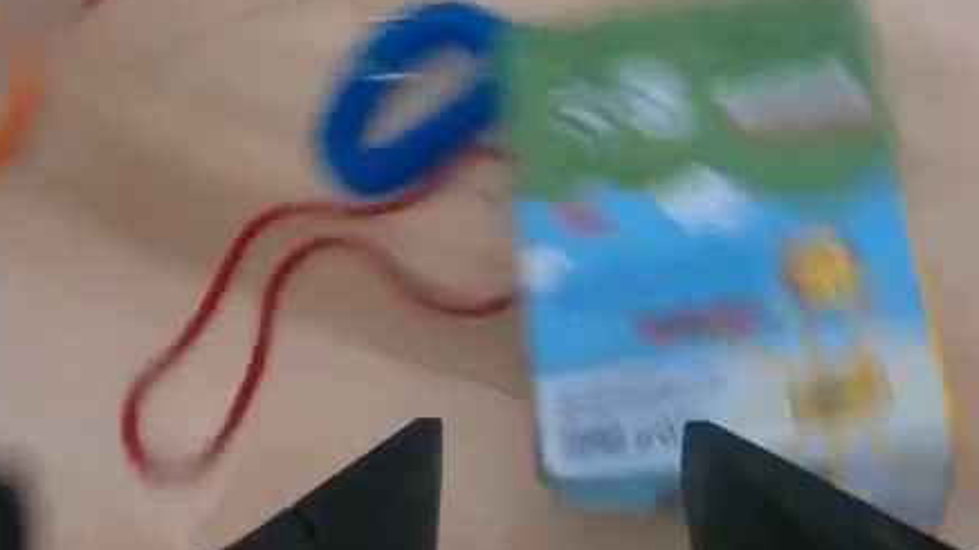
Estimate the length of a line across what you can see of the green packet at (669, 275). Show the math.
Real span ≈ 7.0 cm
Endpoints: (523, 292), (907, 248)
Span in the image = sqrt((907 - 523)^2 + (292 - 248)^2) = 387 px
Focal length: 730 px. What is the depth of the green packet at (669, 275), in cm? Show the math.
Depth = focal length * real span / span in the image = 730 * 7.0 / 387 = 13.2 cm
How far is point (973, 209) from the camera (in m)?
0.154
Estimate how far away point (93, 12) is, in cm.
23.2
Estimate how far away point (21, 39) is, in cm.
23.8
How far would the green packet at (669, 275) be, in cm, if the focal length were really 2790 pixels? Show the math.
Depth = focal length * real span / span in the image = 2790 * 7.0 / 387 = 50.5 cm
